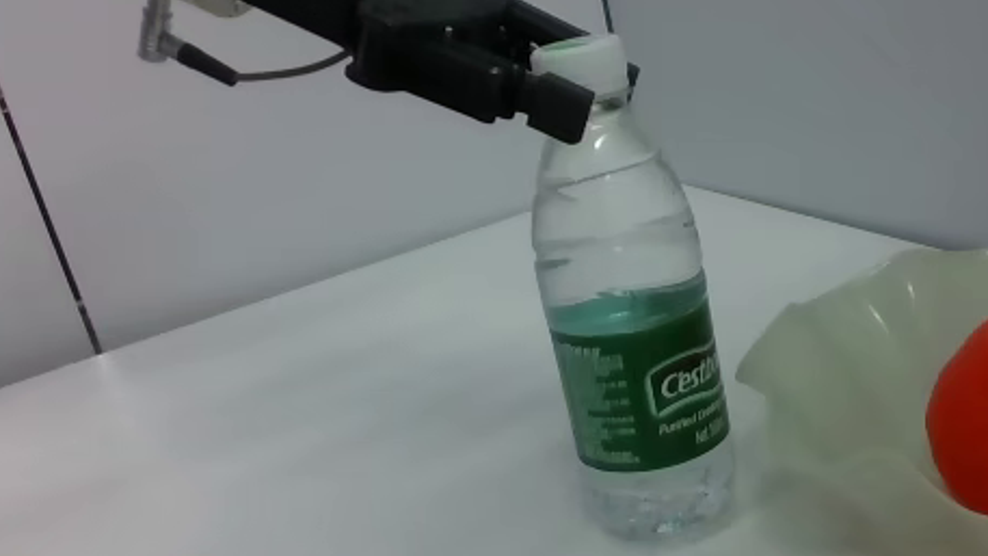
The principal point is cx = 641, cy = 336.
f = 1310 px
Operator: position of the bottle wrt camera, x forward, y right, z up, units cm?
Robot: (44.5, -0.8, 2.7)
